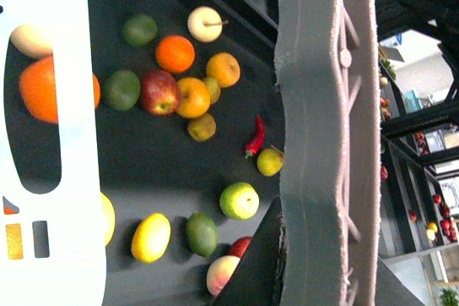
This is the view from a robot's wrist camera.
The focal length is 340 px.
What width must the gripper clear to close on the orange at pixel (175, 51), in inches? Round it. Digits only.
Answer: 3
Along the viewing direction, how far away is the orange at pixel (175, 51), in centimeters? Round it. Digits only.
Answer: 67
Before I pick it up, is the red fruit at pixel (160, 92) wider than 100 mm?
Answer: No
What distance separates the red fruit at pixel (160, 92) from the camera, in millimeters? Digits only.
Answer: 597
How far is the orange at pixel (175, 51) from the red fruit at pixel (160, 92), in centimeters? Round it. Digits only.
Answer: 12
